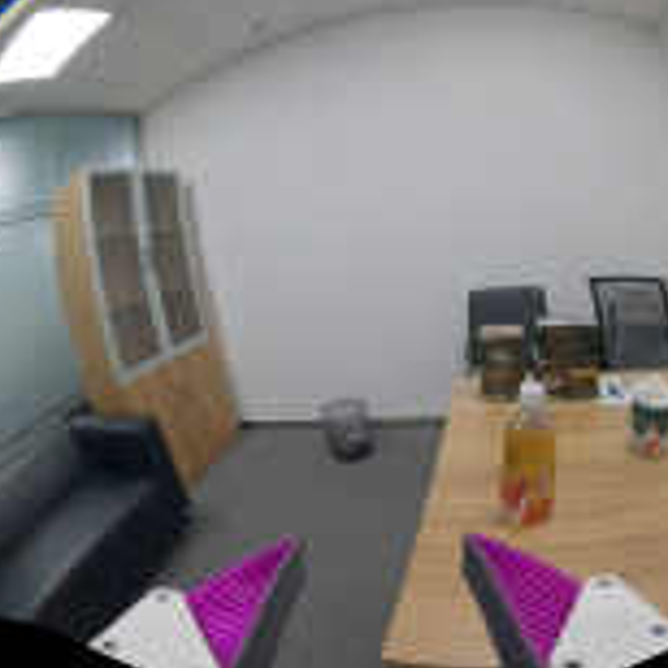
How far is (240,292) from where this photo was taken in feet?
7.282

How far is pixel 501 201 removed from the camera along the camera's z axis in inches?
63.51

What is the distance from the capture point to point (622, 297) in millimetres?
1216

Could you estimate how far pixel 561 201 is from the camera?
4.926ft

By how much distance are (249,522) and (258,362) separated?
1.028 m

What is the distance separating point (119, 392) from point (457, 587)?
1.710 m

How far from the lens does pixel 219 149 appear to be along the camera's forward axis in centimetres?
200.4

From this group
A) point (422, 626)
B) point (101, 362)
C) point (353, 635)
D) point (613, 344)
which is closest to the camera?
point (422, 626)

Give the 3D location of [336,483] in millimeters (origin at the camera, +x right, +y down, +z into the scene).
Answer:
(-1, 717, 1733)

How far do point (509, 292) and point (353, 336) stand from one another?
0.858 m

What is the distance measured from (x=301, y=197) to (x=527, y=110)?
4.094ft

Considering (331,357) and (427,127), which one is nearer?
(427,127)

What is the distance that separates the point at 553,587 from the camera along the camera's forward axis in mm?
77

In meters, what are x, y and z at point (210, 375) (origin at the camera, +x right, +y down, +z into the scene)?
(-0.767, 0.232, 2.249)

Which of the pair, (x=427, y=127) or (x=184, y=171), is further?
(x=184, y=171)

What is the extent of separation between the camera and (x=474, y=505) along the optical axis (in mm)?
454

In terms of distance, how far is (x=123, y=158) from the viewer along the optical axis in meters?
1.996

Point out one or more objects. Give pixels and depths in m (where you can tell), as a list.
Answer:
- wooden cabinet [145, 279]: 1.780 m
- dark sofa [49, 518]
- long wooden desk [657, 518]: 0.309 m
